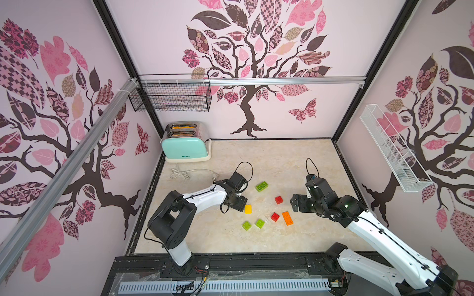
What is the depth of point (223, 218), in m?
0.891
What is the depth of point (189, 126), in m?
1.056
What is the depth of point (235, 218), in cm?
89.0
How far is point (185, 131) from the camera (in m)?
1.033
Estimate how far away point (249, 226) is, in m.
0.850
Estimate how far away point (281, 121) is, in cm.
118.3
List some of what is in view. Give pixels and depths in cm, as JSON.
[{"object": "long green lego brick", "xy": [260, 188], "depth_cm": 97.7}, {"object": "orange lego brick", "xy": [286, 216], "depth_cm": 88.9}, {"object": "mint green toaster", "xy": [181, 139], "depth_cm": 100.6}, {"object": "red lego brick", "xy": [275, 217], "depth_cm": 87.2}, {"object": "green lego brick", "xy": [260, 223], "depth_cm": 85.6}, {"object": "green lego brick", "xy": [247, 225], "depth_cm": 85.5}]
